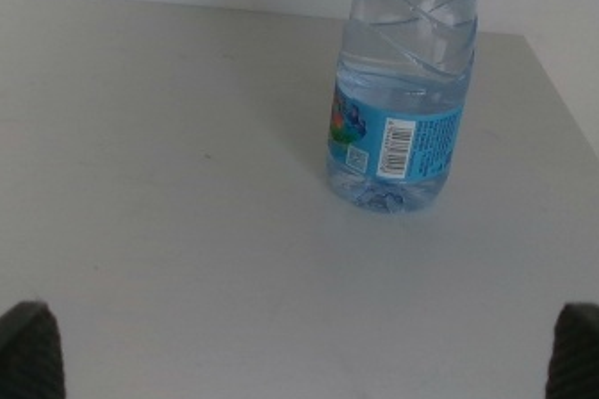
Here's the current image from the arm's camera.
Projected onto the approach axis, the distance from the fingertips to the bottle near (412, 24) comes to 10.5 in.
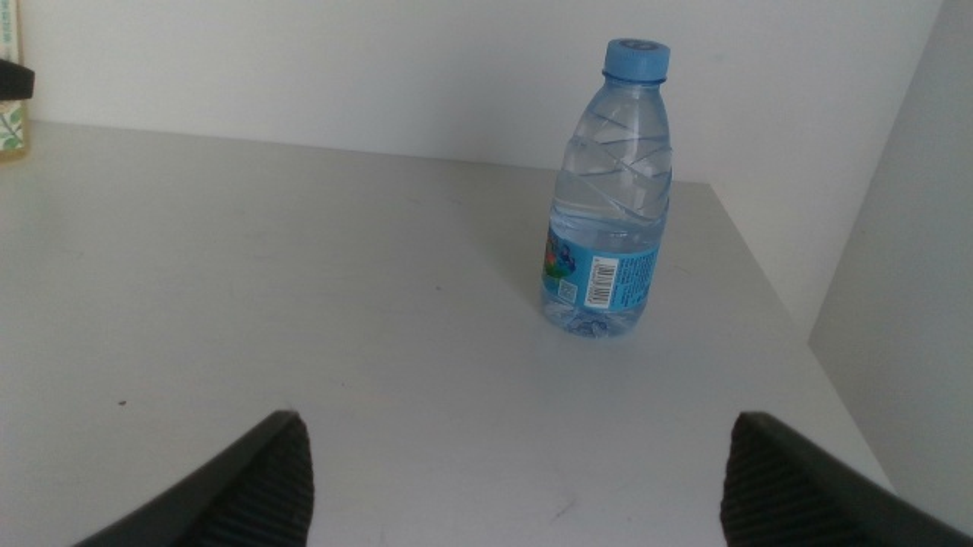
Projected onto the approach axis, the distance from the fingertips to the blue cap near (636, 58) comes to 10.2 in.
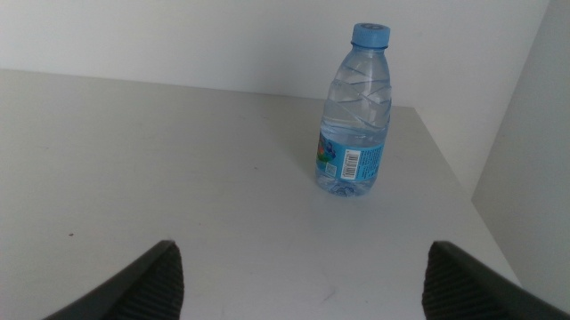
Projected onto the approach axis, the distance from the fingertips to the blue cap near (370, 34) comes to 10.2 in.
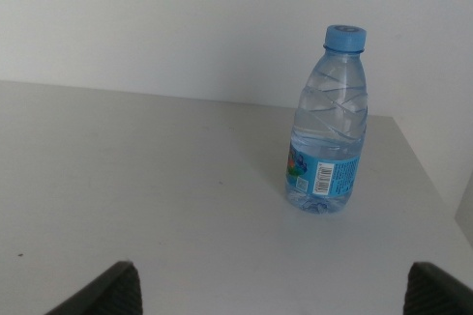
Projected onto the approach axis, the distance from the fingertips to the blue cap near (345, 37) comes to 10.2 in.
